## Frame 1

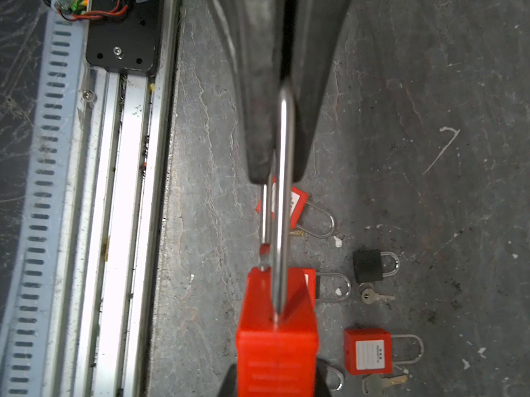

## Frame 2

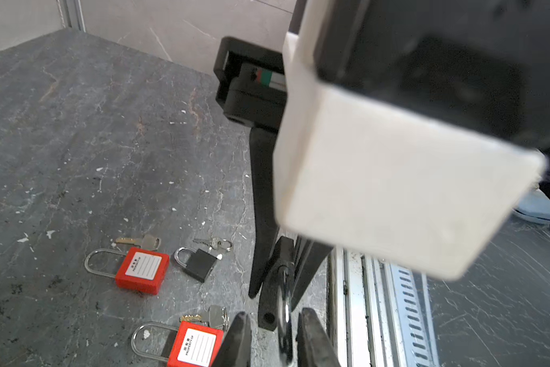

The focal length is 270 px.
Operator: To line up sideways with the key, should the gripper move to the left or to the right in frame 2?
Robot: Left.
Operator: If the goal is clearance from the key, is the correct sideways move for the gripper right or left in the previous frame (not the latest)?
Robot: Left.
